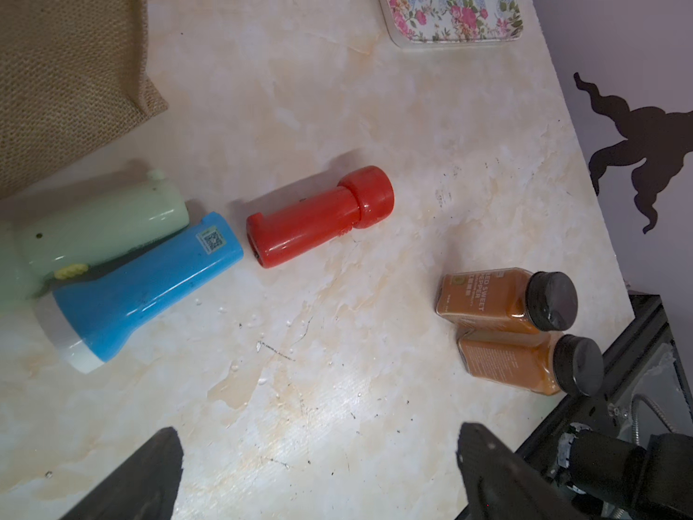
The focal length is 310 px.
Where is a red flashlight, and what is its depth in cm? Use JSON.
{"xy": [283, 233], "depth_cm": 23.0}
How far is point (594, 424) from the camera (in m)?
0.401
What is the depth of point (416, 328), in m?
0.313
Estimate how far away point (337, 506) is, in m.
0.264
